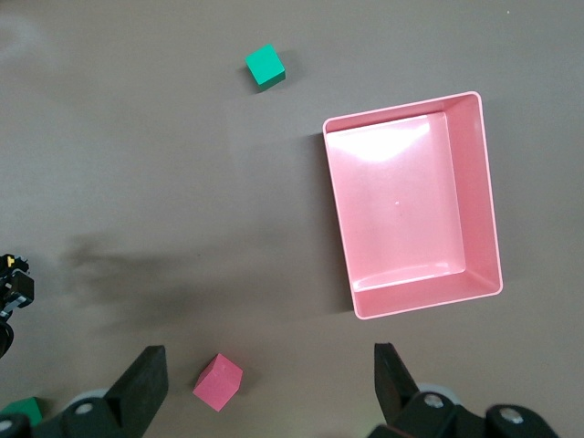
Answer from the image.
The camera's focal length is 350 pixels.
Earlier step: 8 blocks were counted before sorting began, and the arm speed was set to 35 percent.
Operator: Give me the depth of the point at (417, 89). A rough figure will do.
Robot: 0.62 meters.
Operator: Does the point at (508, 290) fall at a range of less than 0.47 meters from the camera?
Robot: No.
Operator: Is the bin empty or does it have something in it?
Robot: The bin is empty.
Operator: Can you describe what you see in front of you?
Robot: I see a plain grey surface with a rectangular pink container and a few small green and pink blocks around it. Black gripper fingers show along the bottom edge, and part of a dark mechanical object is at the left edge.
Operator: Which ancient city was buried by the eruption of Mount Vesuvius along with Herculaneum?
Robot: Pompeii
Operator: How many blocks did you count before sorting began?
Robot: I counted 8 blocks before sorting began.
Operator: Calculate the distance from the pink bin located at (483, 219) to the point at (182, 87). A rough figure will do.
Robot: 0.56 meters.
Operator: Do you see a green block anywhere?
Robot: Yes, there is a green block above and to the left of the container.
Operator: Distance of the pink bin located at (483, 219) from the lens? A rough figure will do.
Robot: 0.58 meters.
